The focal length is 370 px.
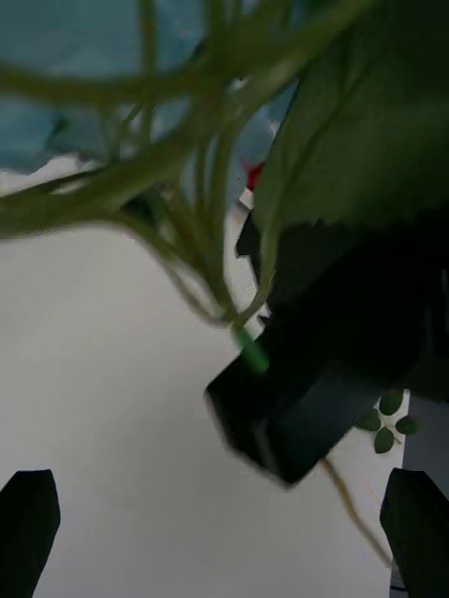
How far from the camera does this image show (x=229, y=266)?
562 millimetres

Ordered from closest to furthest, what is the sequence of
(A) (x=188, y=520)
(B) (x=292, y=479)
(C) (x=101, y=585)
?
(B) (x=292, y=479) < (C) (x=101, y=585) < (A) (x=188, y=520)

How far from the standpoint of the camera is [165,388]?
414 millimetres

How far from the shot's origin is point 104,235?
0.477 m

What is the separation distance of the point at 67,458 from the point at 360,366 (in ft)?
1.089

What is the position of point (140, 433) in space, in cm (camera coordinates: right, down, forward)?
(-8.4, 13.8, 37.7)

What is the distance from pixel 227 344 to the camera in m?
0.487

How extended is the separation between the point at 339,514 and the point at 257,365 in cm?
45.7

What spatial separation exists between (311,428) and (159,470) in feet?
1.106

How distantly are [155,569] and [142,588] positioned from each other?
1.7 cm

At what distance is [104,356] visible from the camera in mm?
398

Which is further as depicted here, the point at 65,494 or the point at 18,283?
the point at 18,283

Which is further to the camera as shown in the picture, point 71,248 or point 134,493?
point 71,248

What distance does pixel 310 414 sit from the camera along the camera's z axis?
7.5cm

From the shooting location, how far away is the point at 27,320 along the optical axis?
0.378 m

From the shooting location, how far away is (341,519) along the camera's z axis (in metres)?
0.439

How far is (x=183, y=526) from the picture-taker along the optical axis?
35.3cm

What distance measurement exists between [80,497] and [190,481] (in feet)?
0.353

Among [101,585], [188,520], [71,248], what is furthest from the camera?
[71,248]

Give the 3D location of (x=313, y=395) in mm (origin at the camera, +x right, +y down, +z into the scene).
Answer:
(19, 20, 75)

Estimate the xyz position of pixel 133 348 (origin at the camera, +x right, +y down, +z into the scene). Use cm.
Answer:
(-10.2, 5.7, 41.9)

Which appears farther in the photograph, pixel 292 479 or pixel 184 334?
pixel 184 334

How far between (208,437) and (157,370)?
0.310 ft
